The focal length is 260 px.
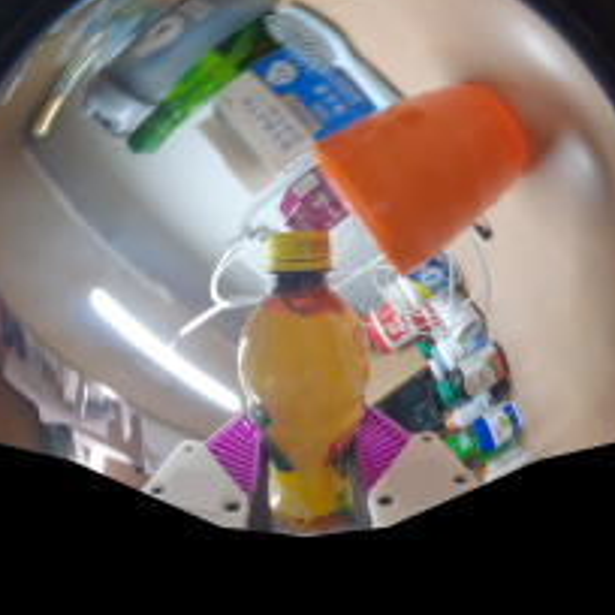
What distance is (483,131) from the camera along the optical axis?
0.231 feet

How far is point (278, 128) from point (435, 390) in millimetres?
515

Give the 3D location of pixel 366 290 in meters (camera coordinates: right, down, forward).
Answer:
(0.148, -0.041, 0.653)

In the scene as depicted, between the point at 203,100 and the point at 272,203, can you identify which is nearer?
the point at 203,100

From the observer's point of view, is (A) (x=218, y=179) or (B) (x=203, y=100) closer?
(B) (x=203, y=100)

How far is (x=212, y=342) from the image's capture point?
0.53m

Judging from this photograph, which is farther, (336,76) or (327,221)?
(327,221)

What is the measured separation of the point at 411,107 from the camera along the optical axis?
0.08m

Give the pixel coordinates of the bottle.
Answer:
(293, 384)

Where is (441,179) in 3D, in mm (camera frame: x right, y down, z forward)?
(50, -47, 81)

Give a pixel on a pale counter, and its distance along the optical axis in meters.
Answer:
(88,233), 0.343 meters

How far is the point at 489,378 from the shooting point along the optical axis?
0.29m

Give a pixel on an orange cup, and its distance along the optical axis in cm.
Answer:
[420,167], 7.9 cm

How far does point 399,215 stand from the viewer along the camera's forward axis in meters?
0.09

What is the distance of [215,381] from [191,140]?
476 millimetres

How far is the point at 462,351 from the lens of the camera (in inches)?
14.12

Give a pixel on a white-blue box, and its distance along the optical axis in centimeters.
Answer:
(293,107), 20.6 centimeters

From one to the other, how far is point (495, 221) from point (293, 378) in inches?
7.39

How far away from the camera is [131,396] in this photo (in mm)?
290

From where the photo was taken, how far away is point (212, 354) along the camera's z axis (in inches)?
19.97

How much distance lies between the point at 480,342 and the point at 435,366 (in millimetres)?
108
